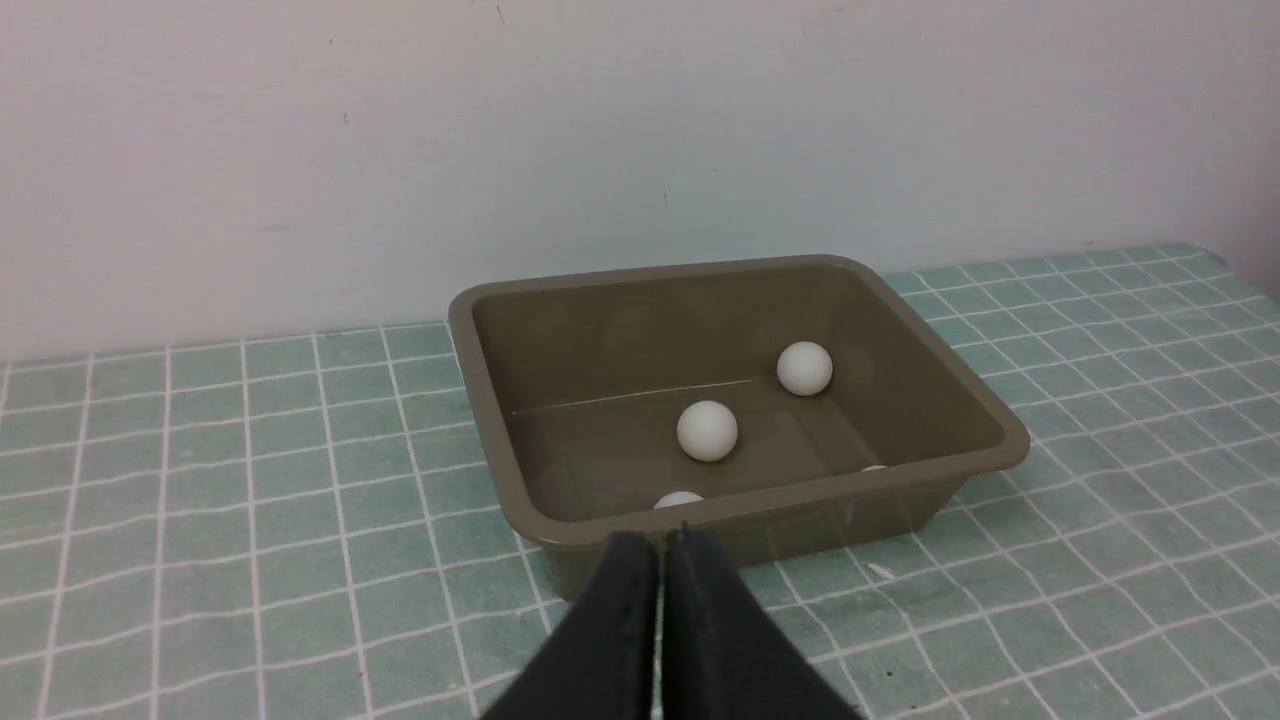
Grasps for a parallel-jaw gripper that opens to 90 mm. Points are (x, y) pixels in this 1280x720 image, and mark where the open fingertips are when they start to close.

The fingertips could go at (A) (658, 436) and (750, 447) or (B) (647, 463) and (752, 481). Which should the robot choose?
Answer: A

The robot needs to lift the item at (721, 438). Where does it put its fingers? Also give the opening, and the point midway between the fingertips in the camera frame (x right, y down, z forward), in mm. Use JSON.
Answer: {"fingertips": [[653, 438], [755, 458]], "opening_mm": 67, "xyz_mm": [39, 50, 588]}

